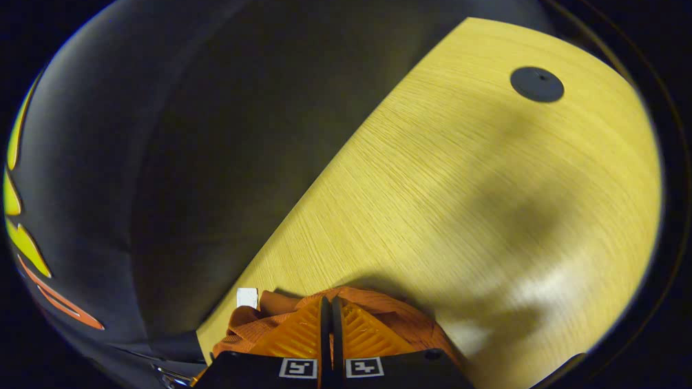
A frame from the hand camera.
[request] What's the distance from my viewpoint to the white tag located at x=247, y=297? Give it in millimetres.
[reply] 300
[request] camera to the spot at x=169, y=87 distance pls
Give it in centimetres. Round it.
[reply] 10
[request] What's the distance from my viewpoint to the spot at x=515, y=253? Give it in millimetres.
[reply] 111
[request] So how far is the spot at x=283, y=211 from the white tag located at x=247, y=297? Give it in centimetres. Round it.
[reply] 18
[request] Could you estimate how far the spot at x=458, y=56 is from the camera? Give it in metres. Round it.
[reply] 0.19
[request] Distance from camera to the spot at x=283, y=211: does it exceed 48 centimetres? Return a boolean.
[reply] false
